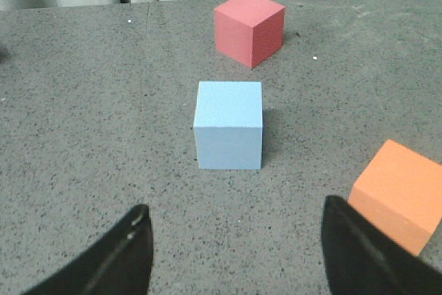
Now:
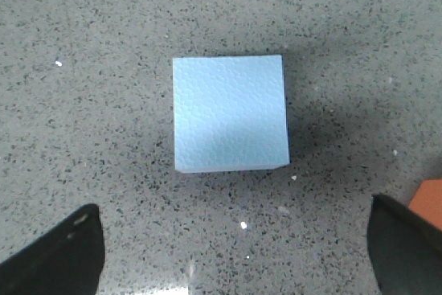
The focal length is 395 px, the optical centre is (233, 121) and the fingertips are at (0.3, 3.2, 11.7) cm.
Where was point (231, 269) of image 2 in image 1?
[225, 228]
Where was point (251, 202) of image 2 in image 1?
[243, 188]
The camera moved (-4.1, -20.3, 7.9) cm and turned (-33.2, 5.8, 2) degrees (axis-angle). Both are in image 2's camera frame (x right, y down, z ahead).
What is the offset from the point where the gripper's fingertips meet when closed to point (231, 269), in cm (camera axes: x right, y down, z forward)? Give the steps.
In image 1: (225, 228)
Lens distortion: small
With the camera's turn undone = (225, 228) rotated by (33.2, -5.8, -2) degrees = (183, -7)
Parallax in y = -7 - 269 = -276 px
Pixels from centre = -7 - 121 = -128 px
Depth = (focal length * move down - pixels from centre * move ahead) / parallax = (395 * (-20.3) - (-128) * 7.9) / (-276) = (-8018.5 - (-1011.2)) / (-276) = -7007.3 / (-276) = 25.4 cm
Right of the camera = (x - centre x) * depth / focal length = (231 - 233) * 25.4 / 395 = -0.1 cm
Down from the camera = (y - centre y) * depth / focal length = (269 - 121) * 25.4 / 395 = 9.5 cm
Offset = (right, down, depth) - fingertips = (-0.1, 9.5, 25.4) - (0.3, 3.2, 11.7) = (-0.4, 6.3, 13.7) cm
Would the fingertips close on that exact spot? no
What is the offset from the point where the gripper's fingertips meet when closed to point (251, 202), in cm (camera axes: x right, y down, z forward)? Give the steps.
In image 1: (243, 188)
Lens distortion: small
With the camera's turn undone = (243, 188) rotated by (33.2, -5.8, -2) degrees = (199, -51)
Parallax in y = -51 - 202 = -253 px
Pixels from centre = -51 - 121 = -172 px
Depth = (focal length * move down - pixels from centre * move ahead) / parallax = (395 * (-20.3) - (-172) * 7.9) / (-253) = (-8018.5 - (-1358.8)) / (-253) = -6659.7 / (-253) = 26.3 cm
Right of the camera = (x - centre x) * depth / focal length = (251 - 233) * 26.3 / 395 = 1.2 cm
Down from the camera = (y - centre y) * depth / focal length = (202 - 121) * 26.3 / 395 = 5.4 cm
Offset = (right, down, depth) - fingertips = (1.2, 5.4, 26.3) - (0.3, 3.2, 11.7) = (0.9, 2.2, 14.6) cm
Would the fingertips close on that exact spot? no
